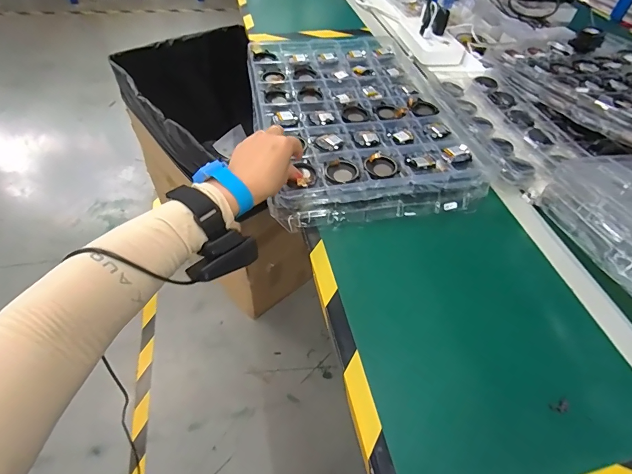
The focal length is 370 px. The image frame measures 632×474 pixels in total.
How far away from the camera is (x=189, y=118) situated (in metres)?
1.272

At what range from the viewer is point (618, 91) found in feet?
2.070

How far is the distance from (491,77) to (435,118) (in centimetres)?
22.0

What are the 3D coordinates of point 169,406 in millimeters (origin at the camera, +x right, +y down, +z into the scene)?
(-394, 456, 994)

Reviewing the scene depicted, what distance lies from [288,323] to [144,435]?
486 millimetres

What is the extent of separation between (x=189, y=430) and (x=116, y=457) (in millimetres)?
196

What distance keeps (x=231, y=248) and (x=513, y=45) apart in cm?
72.9

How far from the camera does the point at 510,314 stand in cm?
44.9

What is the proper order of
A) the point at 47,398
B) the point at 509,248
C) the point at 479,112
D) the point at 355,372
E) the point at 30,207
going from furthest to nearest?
the point at 30,207
the point at 479,112
the point at 509,248
the point at 355,372
the point at 47,398

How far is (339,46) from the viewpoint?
0.753 meters

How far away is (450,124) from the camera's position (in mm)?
584

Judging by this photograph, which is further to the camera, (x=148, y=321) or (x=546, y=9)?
(x=148, y=321)

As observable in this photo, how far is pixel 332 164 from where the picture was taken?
50.8cm

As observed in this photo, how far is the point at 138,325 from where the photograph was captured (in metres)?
1.167

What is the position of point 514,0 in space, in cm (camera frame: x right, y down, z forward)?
(54.7, -65.2, 100.1)

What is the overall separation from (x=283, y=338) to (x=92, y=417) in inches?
21.60

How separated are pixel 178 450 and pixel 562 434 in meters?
0.914

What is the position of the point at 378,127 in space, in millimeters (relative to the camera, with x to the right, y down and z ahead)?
(99, -172, 575)

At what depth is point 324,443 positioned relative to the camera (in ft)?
3.296

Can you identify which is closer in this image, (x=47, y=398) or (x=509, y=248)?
(x=47, y=398)

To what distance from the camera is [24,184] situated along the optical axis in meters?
1.651

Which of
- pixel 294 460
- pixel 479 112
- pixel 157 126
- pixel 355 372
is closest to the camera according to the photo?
pixel 355 372

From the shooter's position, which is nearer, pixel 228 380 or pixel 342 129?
pixel 342 129
